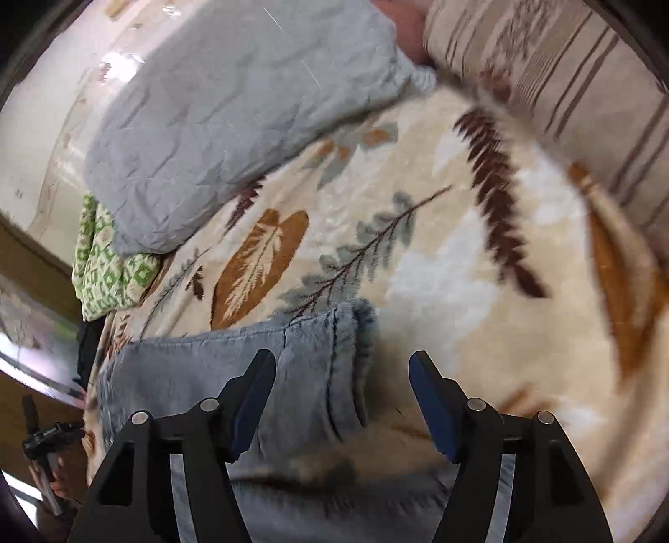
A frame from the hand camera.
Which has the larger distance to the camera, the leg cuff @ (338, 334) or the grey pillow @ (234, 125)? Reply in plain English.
the grey pillow
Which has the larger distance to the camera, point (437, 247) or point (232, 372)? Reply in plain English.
point (232, 372)
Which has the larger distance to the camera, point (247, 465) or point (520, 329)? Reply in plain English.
point (247, 465)
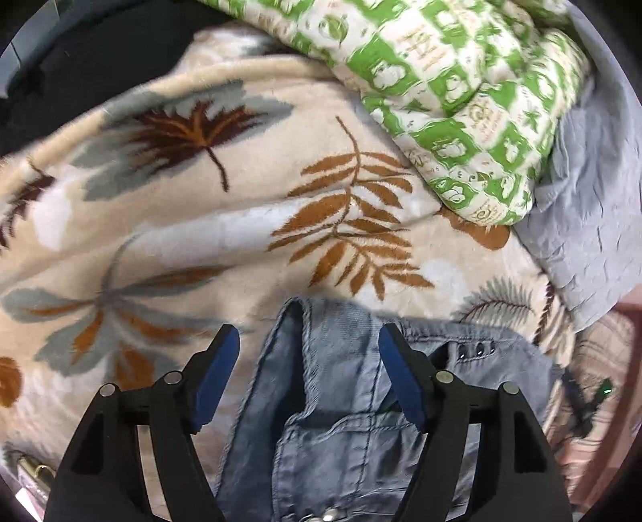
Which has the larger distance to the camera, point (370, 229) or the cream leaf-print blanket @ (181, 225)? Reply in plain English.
point (370, 229)
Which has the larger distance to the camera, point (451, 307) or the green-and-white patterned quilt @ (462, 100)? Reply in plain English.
point (451, 307)
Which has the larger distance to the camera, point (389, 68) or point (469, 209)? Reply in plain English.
point (469, 209)
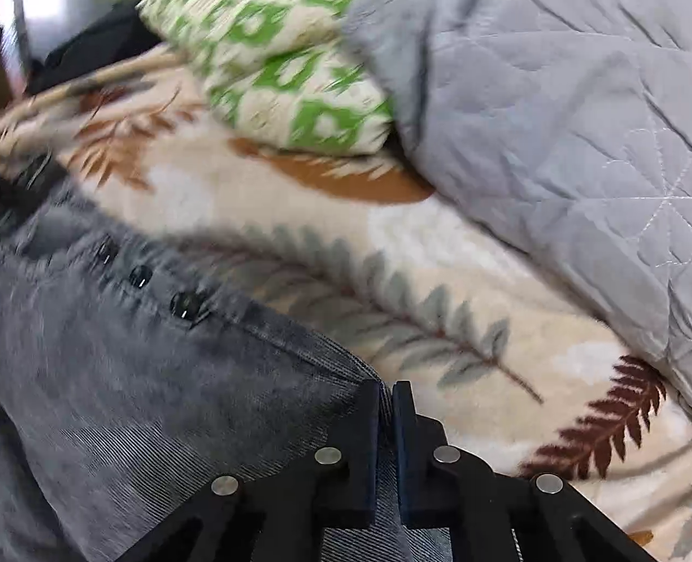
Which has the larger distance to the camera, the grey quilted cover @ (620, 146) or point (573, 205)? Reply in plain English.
point (573, 205)
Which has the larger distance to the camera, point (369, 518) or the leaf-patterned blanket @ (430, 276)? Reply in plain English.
the leaf-patterned blanket @ (430, 276)
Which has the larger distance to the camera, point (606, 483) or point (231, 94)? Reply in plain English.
point (231, 94)
